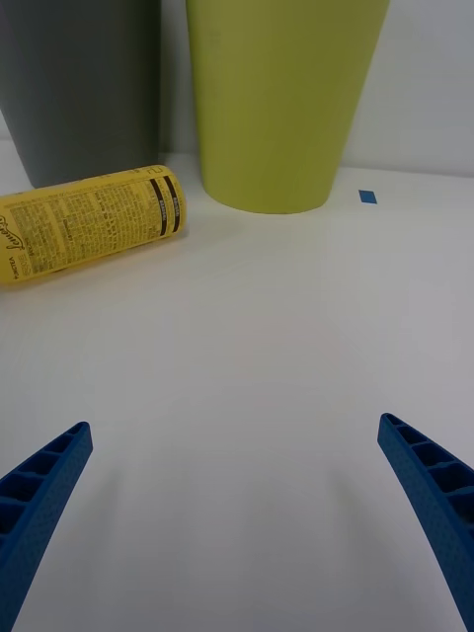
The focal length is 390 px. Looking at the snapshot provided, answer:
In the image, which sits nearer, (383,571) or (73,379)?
(383,571)

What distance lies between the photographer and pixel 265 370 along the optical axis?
25.1 centimetres

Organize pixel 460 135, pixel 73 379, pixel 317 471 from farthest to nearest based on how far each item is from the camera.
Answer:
pixel 460 135 → pixel 73 379 → pixel 317 471

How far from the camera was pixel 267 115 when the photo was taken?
355mm

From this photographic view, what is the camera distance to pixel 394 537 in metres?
0.177

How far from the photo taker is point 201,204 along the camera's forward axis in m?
0.436

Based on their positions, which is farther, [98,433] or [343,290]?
[343,290]

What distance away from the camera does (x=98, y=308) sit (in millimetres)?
290

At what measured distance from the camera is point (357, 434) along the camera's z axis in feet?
0.717

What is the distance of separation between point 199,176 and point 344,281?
10.41 inches

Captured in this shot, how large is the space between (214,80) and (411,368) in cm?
30.4

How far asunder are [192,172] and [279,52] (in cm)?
21.4

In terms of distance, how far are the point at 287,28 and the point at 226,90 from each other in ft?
0.240

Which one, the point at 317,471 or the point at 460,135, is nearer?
the point at 317,471

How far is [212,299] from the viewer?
0.305 metres

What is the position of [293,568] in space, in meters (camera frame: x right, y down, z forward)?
(0.025, 0.109, 0.166)

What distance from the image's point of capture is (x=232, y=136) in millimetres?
379

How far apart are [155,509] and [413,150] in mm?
561

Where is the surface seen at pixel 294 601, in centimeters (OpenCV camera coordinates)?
(2.4, 11.7, 15.7)

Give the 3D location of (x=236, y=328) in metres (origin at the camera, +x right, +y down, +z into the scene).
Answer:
(0.001, 0.008, 0.282)

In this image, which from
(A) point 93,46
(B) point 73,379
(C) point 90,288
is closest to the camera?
(B) point 73,379

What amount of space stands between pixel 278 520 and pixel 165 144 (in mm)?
523

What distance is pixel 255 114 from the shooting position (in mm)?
356
